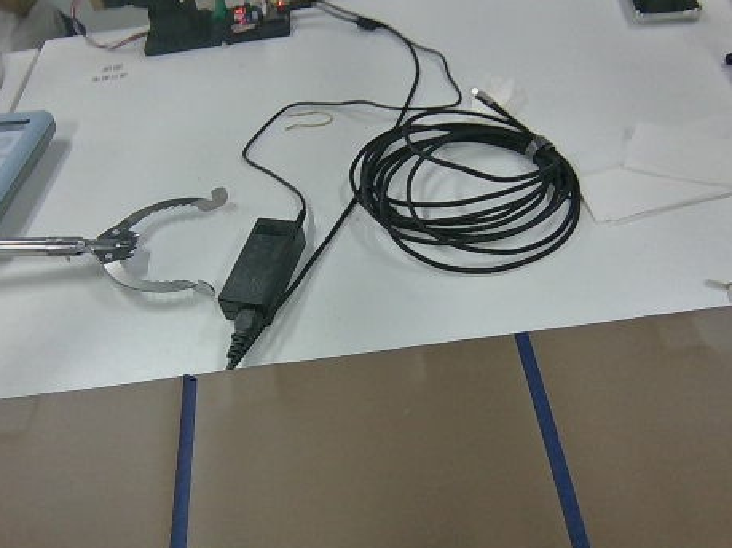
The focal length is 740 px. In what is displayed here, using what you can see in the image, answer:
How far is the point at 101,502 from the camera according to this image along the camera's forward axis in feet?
1.542

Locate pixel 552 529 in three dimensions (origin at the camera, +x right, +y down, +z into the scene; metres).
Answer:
(0.108, 0.148, 0.420)

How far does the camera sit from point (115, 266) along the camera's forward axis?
2.327 ft

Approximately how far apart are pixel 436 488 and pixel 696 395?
0.581ft

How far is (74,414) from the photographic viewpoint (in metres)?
0.518

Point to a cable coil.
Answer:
[464,193]

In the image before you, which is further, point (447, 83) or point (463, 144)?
point (447, 83)

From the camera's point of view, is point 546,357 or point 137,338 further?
point 137,338

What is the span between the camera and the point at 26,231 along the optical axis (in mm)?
784

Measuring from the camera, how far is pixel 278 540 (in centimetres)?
43.7

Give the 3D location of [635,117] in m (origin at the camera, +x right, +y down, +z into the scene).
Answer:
(0.283, -0.165, 0.782)

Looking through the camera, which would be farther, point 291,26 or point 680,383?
point 291,26

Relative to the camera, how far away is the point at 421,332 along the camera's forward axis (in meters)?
0.627

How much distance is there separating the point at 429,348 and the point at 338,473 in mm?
112

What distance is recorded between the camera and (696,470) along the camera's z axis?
1.421 feet

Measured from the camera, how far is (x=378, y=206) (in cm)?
73.0

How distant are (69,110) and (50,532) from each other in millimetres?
626

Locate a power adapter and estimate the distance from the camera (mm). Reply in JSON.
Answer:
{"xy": [257, 263], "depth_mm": 666}

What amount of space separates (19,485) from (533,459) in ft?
1.093
